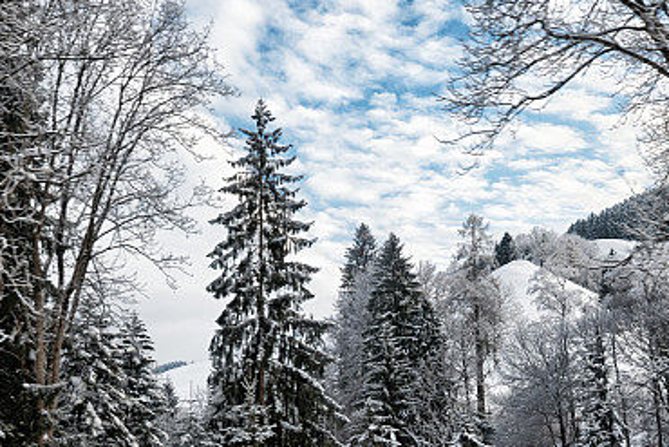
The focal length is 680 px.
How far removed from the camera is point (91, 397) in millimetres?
16739

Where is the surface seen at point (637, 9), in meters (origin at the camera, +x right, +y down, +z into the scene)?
(2.85, -1.98, 6.35)

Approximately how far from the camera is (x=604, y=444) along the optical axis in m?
23.2

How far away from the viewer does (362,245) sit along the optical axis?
4999 cm

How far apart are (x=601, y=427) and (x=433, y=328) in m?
8.23

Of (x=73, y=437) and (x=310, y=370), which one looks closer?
(x=73, y=437)

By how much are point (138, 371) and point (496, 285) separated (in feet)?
71.5

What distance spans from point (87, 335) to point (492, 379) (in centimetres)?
3890

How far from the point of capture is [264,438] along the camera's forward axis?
50.2 ft

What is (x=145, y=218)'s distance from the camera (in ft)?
49.1

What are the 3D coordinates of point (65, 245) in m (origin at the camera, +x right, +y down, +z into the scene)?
(-5.46, 0.50, 14.53)

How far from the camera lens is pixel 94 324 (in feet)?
53.2

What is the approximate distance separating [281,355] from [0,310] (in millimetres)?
6850

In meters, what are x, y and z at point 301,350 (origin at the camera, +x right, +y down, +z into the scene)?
(-0.85, 3.43, 18.19)

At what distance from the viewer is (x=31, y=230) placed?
14146 millimetres

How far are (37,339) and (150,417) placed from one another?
45.7 feet

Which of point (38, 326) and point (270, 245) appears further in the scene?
point (270, 245)

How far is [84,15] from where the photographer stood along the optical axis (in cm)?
1418

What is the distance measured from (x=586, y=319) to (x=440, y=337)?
1601 cm

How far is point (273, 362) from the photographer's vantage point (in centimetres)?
1758

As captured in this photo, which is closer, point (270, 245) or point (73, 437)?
point (73, 437)
